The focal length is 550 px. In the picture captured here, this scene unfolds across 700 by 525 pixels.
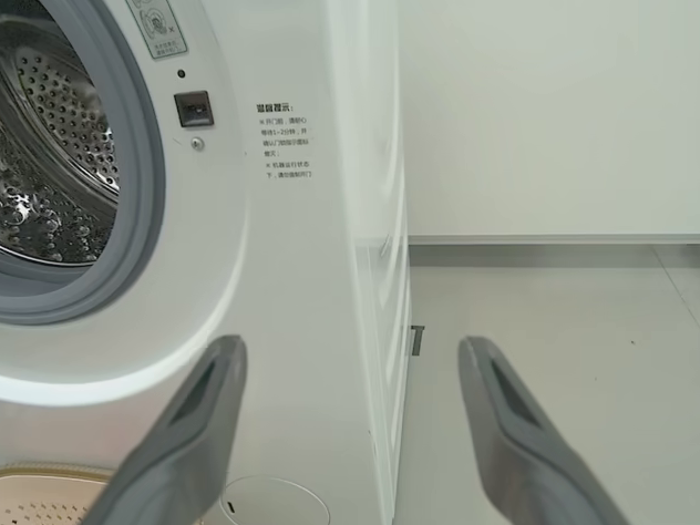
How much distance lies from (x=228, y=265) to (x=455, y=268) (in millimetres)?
727

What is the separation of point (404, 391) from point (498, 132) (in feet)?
1.492

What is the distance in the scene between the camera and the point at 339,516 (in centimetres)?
49.9

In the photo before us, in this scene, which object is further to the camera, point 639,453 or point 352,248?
point 639,453

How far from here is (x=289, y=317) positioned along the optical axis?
0.394 m

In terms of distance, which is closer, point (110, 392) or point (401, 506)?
point (110, 392)

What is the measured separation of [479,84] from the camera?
0.892 m

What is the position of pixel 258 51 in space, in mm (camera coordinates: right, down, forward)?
(-52, -116, 317)

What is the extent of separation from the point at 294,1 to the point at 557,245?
3.031 feet

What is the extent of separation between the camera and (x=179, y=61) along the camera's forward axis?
1.119 feet

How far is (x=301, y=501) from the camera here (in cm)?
49.2

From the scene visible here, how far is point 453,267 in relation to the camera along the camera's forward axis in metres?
1.071

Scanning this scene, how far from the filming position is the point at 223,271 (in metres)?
0.400

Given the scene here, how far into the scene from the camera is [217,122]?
0.355 m

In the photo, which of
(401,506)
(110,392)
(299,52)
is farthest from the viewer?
(401,506)

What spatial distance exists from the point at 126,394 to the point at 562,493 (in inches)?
17.27

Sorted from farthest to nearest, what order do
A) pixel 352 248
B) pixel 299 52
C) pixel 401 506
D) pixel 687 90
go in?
1. pixel 687 90
2. pixel 401 506
3. pixel 352 248
4. pixel 299 52

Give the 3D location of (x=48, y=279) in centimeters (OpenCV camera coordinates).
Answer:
(-27.6, 1.4, 48.4)

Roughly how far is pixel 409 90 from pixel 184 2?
2.048 feet

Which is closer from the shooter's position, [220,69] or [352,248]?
[220,69]

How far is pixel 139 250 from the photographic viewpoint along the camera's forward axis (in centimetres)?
39.8

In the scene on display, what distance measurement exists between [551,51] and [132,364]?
0.742 meters

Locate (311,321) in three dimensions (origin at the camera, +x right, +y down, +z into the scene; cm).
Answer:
(-3.0, 4.2, 39.5)
